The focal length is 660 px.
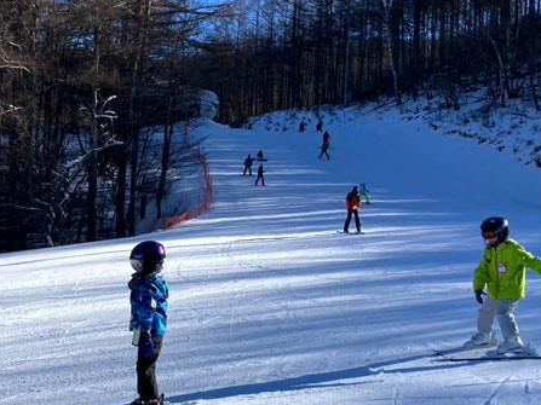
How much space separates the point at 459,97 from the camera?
147ft

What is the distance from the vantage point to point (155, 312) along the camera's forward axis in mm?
5060

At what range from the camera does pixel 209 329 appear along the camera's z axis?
8.38 metres

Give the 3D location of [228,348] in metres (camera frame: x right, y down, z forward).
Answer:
(-0.48, 1.67, 7.50)

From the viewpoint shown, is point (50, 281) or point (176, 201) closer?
point (50, 281)

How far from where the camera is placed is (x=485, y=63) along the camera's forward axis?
4305cm

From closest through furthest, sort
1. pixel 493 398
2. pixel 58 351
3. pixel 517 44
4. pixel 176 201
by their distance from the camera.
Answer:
1. pixel 493 398
2. pixel 58 351
3. pixel 176 201
4. pixel 517 44

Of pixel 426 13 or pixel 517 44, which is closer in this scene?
pixel 517 44

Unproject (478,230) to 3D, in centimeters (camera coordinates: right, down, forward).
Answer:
(571, 76, 1799)

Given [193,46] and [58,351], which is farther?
[193,46]

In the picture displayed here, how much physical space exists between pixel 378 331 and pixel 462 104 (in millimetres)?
37683

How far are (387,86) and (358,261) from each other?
150 ft

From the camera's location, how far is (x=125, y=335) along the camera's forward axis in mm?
8316

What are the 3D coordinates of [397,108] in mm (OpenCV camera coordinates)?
(9313, -6914, 48257)

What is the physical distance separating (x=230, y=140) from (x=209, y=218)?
24459mm

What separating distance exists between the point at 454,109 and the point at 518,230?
26122 mm

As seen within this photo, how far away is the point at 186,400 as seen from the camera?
5873 millimetres

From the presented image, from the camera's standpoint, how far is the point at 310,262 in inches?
533

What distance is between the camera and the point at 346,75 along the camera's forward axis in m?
56.8

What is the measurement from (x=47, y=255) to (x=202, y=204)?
538 inches

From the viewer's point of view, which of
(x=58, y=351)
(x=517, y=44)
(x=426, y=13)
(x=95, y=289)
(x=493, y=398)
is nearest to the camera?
(x=493, y=398)

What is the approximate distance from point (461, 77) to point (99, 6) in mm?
32388

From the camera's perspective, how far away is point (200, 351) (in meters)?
7.45
